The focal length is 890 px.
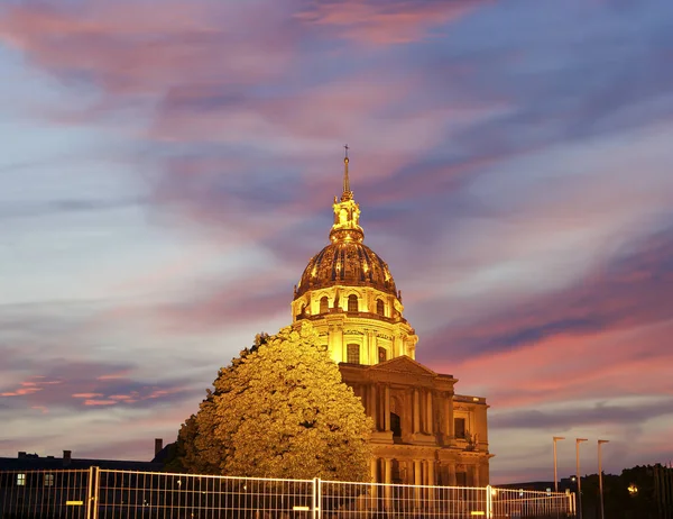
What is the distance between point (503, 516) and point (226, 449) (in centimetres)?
2152

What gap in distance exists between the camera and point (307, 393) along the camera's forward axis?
179 feet

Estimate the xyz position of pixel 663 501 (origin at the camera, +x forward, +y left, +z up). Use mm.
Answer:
(49906, -18367, -13579)

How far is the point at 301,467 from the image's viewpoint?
171ft

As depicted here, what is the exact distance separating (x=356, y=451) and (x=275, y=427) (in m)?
5.95

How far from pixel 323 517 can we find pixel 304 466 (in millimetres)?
17840

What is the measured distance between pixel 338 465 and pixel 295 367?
21.3 feet

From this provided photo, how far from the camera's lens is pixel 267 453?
52.1 meters

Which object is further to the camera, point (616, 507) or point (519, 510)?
point (616, 507)

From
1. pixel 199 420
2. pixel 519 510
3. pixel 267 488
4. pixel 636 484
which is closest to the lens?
pixel 519 510

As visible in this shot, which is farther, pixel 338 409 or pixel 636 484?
pixel 636 484

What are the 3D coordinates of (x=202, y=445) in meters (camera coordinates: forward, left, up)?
(55.31, 8.35, -11.56)

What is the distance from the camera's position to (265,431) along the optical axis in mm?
52531

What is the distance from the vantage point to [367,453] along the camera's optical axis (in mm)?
56750

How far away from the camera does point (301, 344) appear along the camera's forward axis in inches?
2229

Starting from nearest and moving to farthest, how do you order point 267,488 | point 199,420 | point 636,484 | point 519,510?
point 519,510 → point 267,488 → point 199,420 → point 636,484

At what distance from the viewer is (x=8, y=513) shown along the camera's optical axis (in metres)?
27.5

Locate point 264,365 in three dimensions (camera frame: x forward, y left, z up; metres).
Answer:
(55.12, 4.49, -6.58)

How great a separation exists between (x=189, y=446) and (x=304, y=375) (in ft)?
34.1

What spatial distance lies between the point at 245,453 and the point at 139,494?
24.5 metres

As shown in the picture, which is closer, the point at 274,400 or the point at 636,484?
the point at 274,400

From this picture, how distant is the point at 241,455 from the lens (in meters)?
52.1

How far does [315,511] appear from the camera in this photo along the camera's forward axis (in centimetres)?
2730
